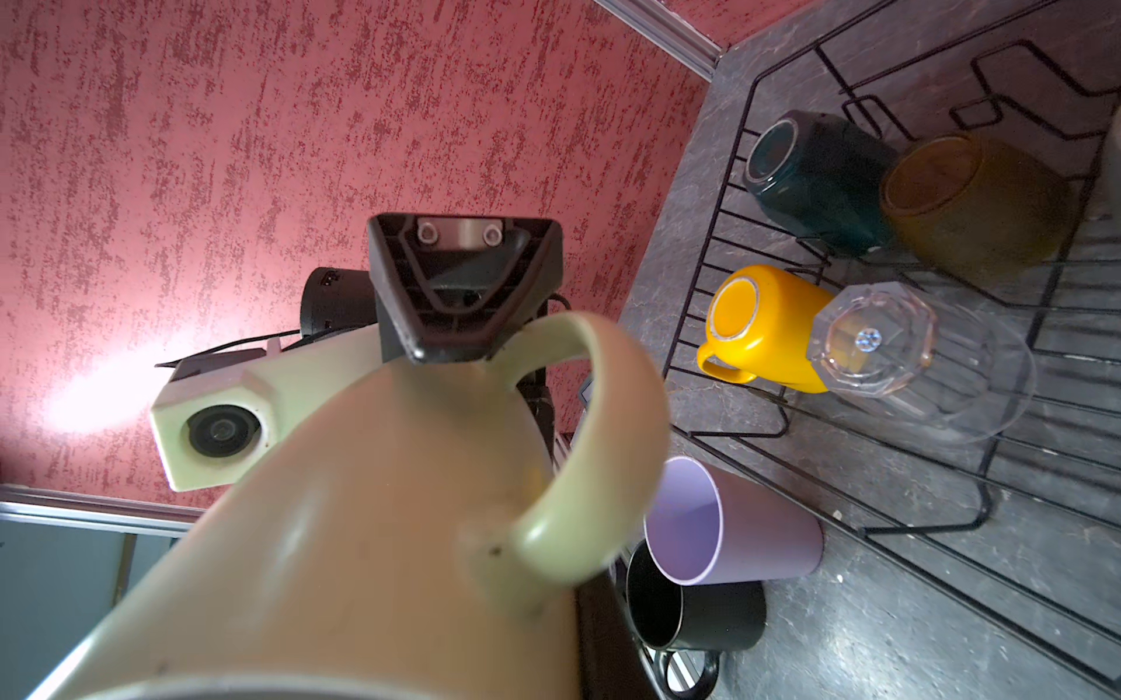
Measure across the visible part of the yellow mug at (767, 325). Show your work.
Real size ≈ 8.0 cm
Edges: (761, 377), (775, 268)
Size in the image = √((775 - 761)² + (377 - 268)²) = 110 px
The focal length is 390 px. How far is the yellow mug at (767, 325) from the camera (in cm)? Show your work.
Depth = focal length × real size / size in the image = 390 × 8.0 / 110 = 28.4 cm
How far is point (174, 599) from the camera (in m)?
0.047
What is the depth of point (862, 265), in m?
0.349
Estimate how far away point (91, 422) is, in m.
0.614
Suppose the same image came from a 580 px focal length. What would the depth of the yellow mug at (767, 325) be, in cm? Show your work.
Depth = focal length × real size / size in the image = 580 × 8.0 / 110 = 42.2 cm
